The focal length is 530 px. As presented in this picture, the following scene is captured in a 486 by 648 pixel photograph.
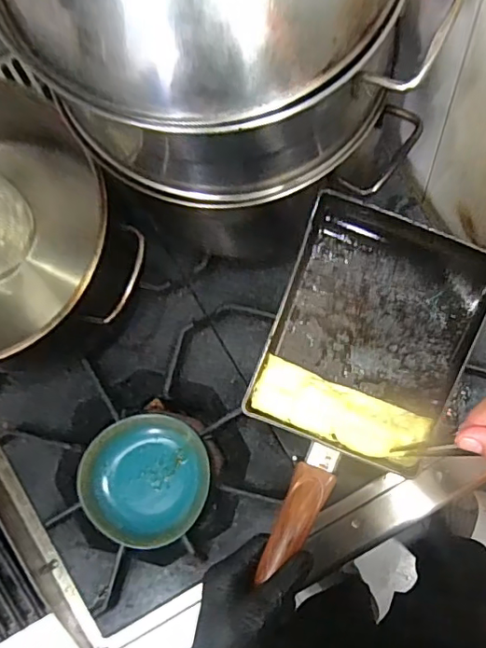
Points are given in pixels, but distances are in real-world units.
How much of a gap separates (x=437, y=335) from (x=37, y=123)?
0.532m

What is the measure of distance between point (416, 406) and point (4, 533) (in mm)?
561

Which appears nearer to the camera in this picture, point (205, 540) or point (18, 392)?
point (205, 540)

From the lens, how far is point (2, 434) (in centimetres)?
73.9

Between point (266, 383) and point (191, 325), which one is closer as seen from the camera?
point (266, 383)

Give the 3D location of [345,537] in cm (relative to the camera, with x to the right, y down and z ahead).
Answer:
(12.6, 26.7, 60.3)

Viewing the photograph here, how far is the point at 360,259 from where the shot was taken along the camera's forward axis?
43.7cm

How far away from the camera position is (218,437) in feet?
2.177

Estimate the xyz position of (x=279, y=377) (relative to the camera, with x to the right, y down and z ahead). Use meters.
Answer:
(0.033, 0.048, 0.438)

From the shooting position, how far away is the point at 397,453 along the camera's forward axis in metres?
0.414

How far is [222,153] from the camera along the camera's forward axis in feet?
1.788

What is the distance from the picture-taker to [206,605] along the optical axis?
0.396 m

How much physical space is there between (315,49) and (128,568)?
583 millimetres

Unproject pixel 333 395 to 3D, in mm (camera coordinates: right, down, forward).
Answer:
(76, 62, 424)

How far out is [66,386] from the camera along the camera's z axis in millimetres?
735

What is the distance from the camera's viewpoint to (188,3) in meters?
0.452

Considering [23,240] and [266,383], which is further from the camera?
[23,240]

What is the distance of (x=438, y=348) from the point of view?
1.370 feet

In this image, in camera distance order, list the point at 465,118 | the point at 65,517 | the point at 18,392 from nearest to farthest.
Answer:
the point at 465,118 → the point at 65,517 → the point at 18,392

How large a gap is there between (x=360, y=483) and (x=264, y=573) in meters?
0.248

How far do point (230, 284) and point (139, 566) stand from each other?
372 mm

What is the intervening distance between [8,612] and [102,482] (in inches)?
9.08

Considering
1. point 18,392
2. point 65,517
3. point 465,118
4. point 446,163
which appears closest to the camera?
point 465,118
